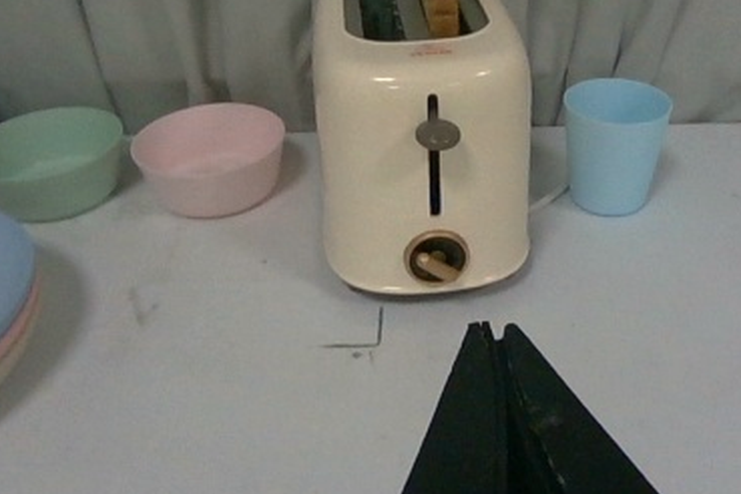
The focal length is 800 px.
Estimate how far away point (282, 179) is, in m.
0.649
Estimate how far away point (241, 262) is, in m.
0.556
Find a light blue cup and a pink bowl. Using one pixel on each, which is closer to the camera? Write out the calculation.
Light blue cup: pixel (617, 111), depth: about 60.5 cm
Pink bowl: pixel (205, 151), depth: about 66.8 cm
Compare the depths: 60.5 < 66.8
Closer: light blue cup
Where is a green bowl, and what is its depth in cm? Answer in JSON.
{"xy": [19, 159], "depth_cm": 65.2}
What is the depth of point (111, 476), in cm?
40.5
